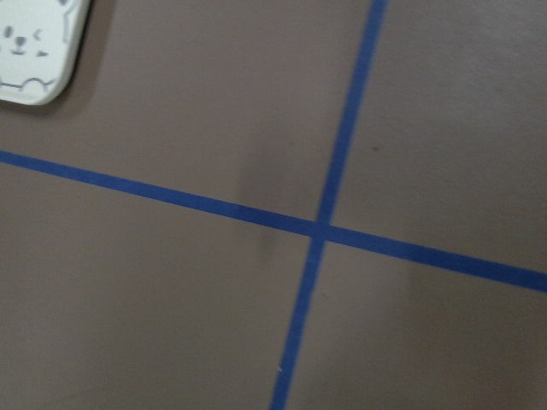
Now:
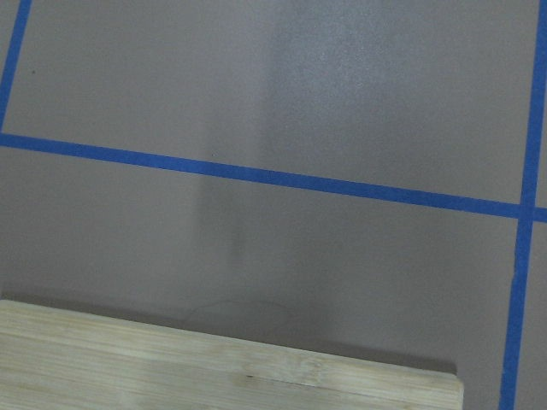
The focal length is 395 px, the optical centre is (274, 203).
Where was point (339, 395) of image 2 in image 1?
out of view
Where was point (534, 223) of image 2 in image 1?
out of view
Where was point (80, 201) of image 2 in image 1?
[442, 327]
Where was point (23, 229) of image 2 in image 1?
[361, 352]
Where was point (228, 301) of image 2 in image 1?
out of view
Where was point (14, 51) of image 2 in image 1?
[344, 119]
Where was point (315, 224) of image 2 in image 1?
out of view
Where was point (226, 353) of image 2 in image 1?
out of view
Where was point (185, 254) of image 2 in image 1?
out of view
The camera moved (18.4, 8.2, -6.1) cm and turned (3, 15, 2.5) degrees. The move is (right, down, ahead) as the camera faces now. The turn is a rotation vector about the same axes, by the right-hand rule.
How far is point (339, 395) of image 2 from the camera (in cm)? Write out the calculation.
In image 1: out of view, so can't triangulate
Depth by eye ~ 25.5 cm
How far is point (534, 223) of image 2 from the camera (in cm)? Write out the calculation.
In image 1: out of view, so can't triangulate
Depth by eye ~ 27.5 cm
